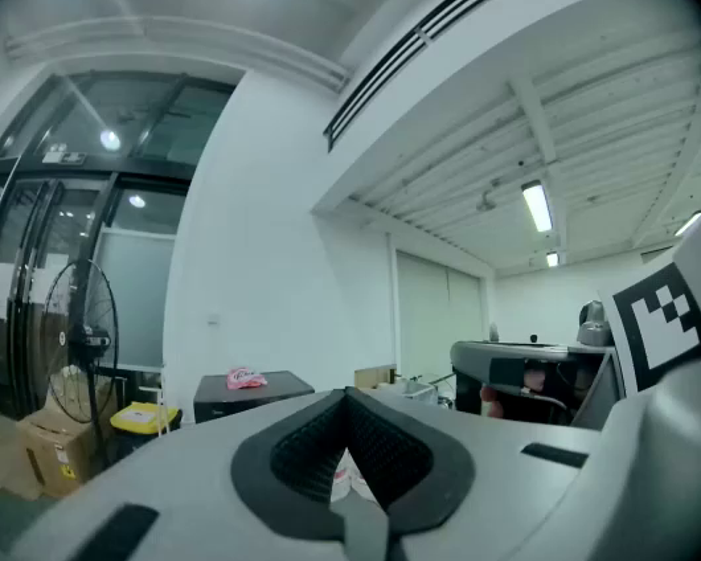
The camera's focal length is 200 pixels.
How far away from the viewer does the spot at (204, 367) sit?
4.2 feet
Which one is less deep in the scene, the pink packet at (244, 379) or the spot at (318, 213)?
the pink packet at (244, 379)
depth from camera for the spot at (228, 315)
4.8 feet
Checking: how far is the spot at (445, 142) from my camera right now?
5.0 feet
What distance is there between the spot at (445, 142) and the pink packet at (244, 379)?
7.8 feet
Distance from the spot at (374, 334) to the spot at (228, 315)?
5.3 feet
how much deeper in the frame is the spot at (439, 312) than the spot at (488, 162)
6.2 feet
